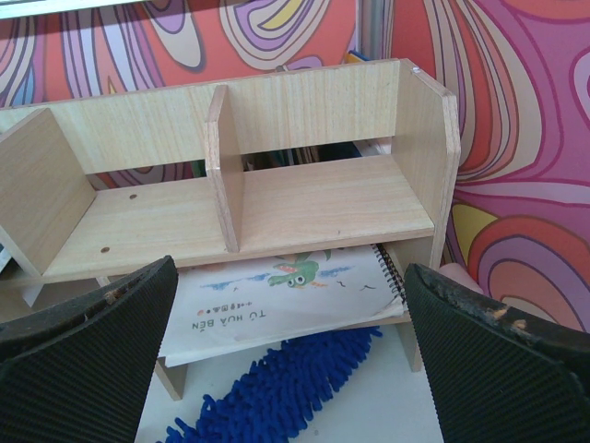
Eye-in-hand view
Sideways, where's the spiral sketchbook at [234, 306] compared to the fingertips in m?
left: 0.069
How far past the fingertips, in the pointing direction, is the low pale plywood bookshelf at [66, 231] in m? Digits only.
0.153
In the left-right direction, how far is the low pale plywood bookshelf from the fingers in m?
left: 0.237
